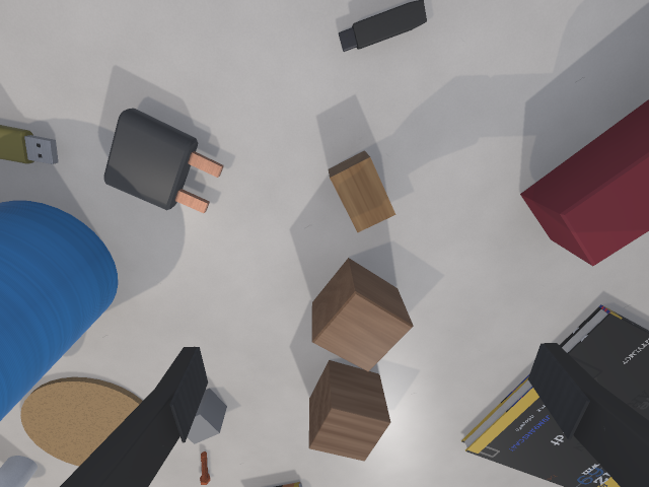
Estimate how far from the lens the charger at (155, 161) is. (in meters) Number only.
0.163
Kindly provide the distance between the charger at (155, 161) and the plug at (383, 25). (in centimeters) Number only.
12.5
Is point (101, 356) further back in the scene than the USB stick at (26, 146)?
yes
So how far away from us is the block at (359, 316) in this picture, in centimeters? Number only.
17.6
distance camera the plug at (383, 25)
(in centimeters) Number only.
15.1
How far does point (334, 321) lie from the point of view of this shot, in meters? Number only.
0.177
